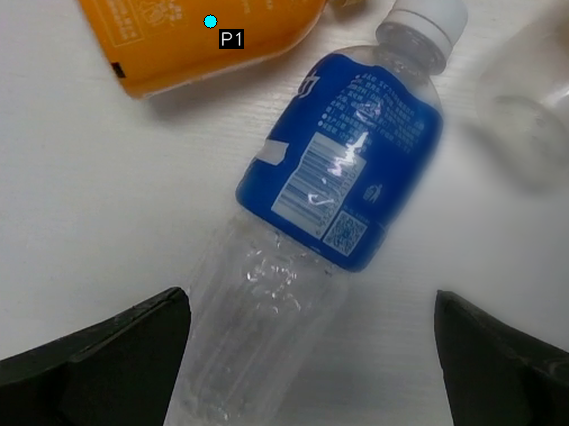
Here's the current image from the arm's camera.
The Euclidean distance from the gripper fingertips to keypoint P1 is 102 millimeters.
